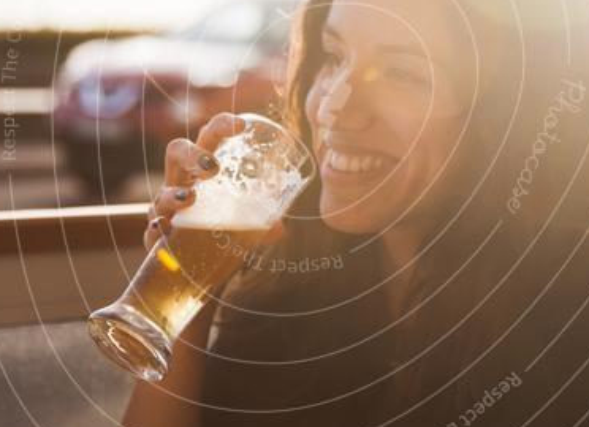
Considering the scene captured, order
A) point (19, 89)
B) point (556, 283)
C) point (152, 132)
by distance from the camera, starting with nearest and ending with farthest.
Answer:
point (556, 283) → point (19, 89) → point (152, 132)

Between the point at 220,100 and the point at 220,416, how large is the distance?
29 centimetres

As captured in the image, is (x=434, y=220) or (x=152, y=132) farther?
(x=152, y=132)

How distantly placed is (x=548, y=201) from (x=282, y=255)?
0.61ft

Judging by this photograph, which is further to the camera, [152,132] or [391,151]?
[152,132]

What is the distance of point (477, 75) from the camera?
0.83 meters

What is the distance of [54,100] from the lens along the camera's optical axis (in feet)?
3.03

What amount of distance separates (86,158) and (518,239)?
5.87 feet

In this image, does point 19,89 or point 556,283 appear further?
point 19,89

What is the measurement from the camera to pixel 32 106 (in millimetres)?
2115

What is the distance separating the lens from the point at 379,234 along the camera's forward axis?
0.88 metres

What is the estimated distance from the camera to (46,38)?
91cm

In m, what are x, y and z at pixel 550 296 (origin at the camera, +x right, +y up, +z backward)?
(0.17, -0.05, -0.81)

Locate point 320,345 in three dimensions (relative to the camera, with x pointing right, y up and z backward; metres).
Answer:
(0.02, -0.09, -0.88)

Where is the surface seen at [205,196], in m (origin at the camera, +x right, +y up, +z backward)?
(-0.05, 0.01, -0.75)

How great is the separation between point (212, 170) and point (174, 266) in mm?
63

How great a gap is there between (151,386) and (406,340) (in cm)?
18

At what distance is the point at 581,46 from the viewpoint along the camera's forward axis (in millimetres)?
821

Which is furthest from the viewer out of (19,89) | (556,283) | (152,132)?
(152,132)

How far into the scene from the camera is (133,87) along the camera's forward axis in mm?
2564

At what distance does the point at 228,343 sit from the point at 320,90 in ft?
0.61

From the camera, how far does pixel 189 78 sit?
51.1 inches

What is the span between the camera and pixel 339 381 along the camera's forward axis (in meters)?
0.87
